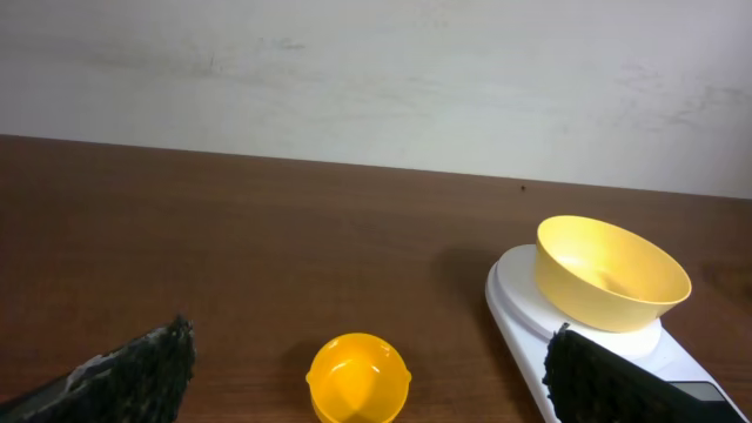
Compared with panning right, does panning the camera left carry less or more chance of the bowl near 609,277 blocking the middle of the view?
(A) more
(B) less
B
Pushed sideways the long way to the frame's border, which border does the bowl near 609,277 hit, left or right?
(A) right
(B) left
B
